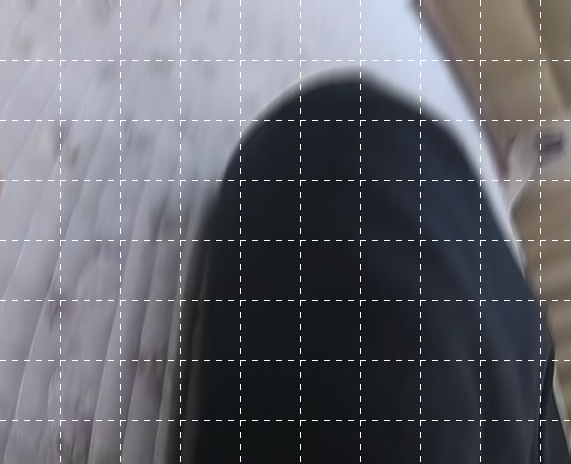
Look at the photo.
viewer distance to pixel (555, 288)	2.12 meters
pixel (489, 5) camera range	1.73 meters
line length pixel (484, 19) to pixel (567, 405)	1.35 meters
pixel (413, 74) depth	0.77 meters
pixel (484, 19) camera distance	1.76 meters
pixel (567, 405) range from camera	1.78 meters
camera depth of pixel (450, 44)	1.77 meters
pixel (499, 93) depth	1.97 meters
